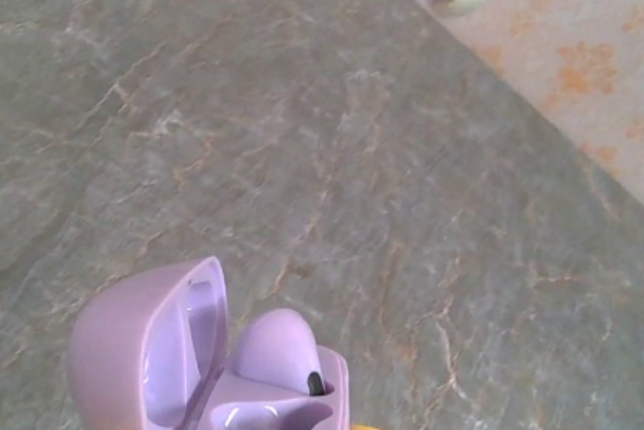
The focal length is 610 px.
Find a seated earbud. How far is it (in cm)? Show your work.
Position in the image: (276, 352)
Endpoints: (242, 336), (318, 358)
Apparent size = √((318 − 242)² + (358 − 336)²) = 79 px
Real size ≈ 1.2 cm
Depth = focal length × real size / apparent size = 610 × 1.2 / 79 = 9.3 cm
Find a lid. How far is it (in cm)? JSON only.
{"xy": [151, 340], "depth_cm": 7.4}
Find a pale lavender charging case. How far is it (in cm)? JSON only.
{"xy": [157, 384], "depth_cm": 7.8}
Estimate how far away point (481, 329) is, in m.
0.327
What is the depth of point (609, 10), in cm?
52.3
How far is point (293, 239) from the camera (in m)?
0.304
